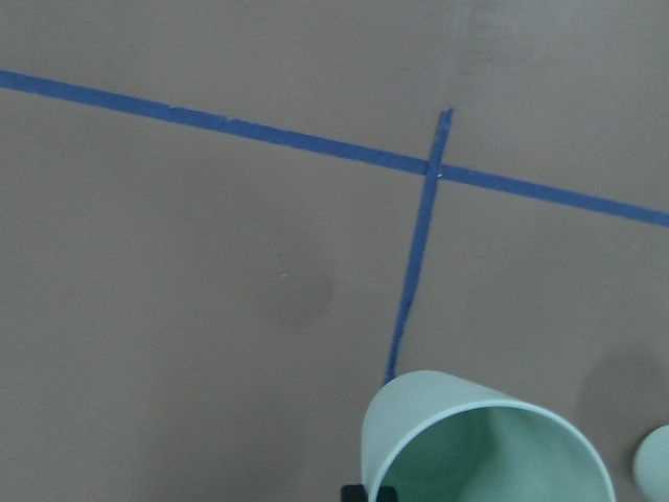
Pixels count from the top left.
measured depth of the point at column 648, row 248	0.34m.
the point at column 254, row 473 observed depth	0.30m.
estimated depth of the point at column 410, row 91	0.31m.
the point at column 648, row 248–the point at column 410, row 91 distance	0.20m.
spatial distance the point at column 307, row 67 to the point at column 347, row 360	0.18m.
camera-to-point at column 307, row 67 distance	0.30m.
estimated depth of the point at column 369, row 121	0.30m.
